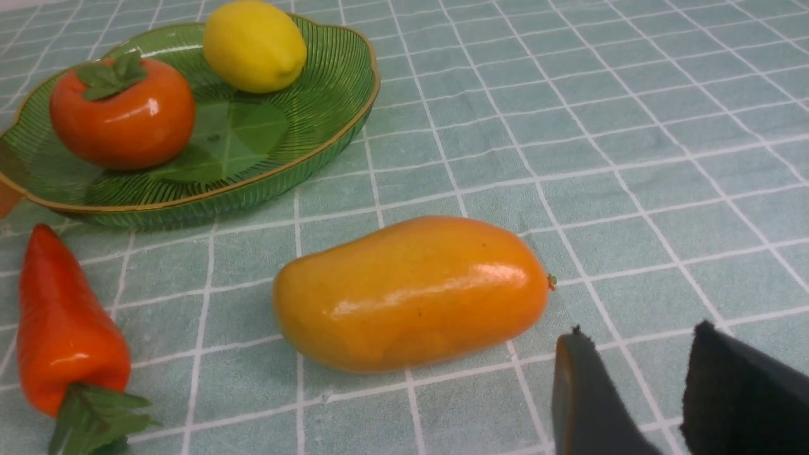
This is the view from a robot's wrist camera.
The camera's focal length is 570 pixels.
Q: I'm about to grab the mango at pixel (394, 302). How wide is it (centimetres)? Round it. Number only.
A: 6
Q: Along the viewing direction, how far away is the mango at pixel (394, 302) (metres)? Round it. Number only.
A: 0.23
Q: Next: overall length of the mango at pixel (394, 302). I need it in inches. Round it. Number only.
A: 4
